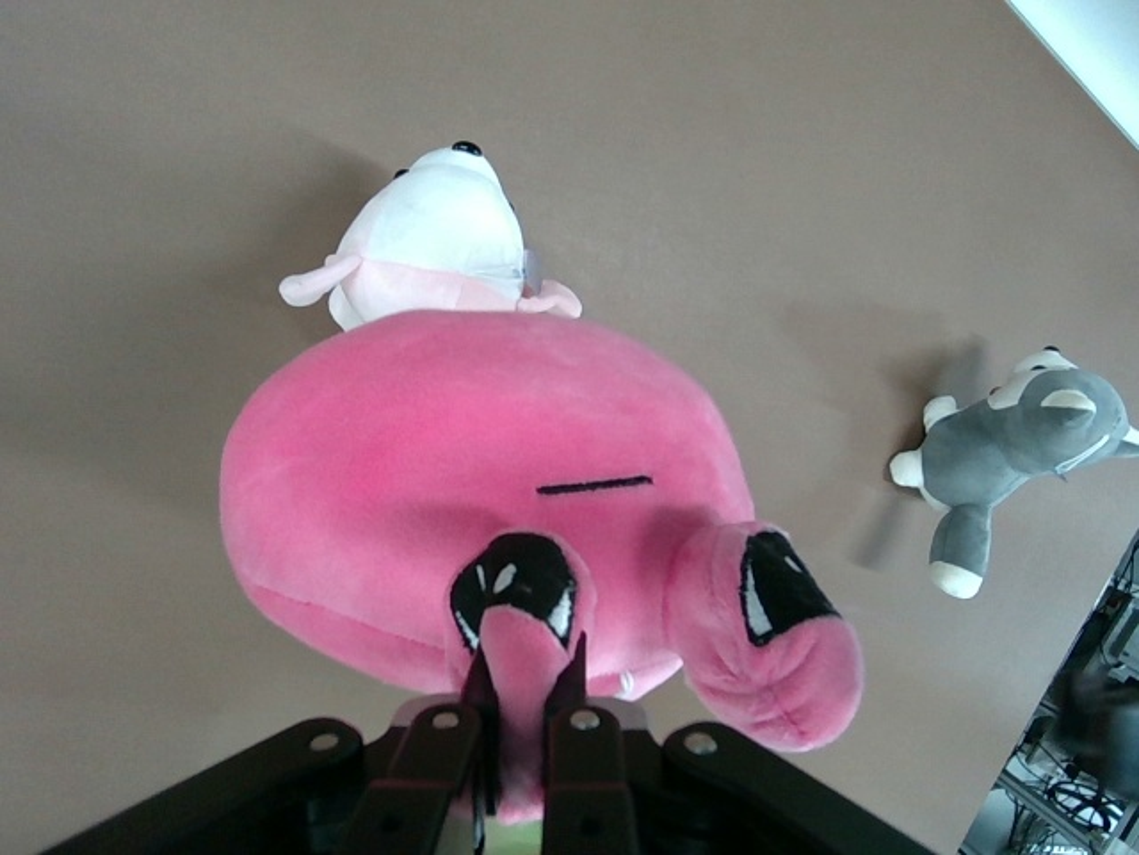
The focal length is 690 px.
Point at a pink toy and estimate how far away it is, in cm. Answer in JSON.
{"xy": [481, 481], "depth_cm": 18.7}
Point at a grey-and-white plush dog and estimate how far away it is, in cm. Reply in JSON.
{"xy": [1015, 455], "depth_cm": 66.3}
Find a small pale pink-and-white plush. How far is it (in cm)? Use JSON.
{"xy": [436, 241], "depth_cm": 35.6}
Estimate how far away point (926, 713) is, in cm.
91.6
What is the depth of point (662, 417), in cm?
20.8
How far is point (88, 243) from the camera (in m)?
0.426
